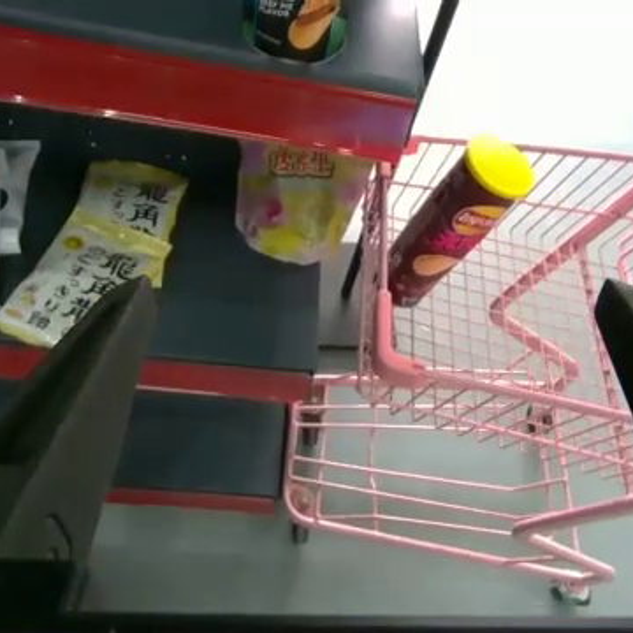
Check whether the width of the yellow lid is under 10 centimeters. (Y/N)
Y.
